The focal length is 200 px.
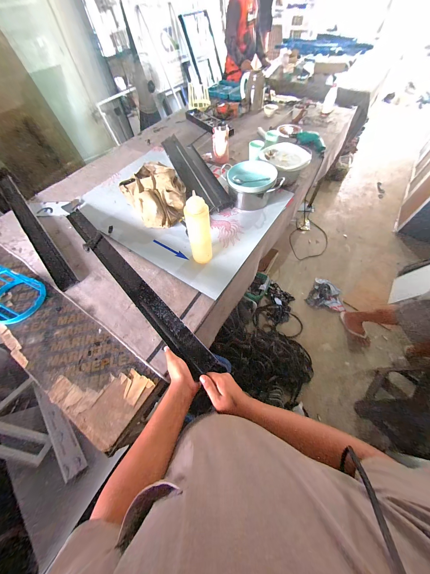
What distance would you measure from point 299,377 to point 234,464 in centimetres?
119.1

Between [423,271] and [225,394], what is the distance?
6.231ft

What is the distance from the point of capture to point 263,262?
1695mm

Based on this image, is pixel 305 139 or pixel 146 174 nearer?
pixel 146 174

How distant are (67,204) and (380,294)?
88.33 inches

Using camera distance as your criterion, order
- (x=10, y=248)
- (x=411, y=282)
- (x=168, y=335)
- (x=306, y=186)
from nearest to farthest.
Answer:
(x=168, y=335)
(x=10, y=248)
(x=306, y=186)
(x=411, y=282)

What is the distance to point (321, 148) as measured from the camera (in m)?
1.198

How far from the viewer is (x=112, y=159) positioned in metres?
1.323

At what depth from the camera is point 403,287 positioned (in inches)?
65.40

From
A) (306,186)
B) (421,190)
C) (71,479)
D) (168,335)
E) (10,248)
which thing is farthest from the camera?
(421,190)

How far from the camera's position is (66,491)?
2.332 ft

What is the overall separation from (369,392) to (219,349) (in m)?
0.997

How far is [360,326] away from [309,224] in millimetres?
1074

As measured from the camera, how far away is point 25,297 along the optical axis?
30.30 inches

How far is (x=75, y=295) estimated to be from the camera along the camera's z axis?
75.2 cm

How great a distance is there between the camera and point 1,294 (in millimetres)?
762

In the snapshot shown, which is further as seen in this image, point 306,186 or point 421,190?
point 421,190

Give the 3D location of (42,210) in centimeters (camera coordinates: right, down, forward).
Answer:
(-88.5, -39.0, 101.6)

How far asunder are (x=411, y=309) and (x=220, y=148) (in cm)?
136.8

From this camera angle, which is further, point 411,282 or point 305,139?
point 411,282

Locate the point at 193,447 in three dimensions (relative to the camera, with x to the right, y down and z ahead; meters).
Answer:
(-0.035, 0.261, 0.323)

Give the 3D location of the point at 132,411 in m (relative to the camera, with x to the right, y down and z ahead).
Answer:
(-0.230, 0.347, 0.553)

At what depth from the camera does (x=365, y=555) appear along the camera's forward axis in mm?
160
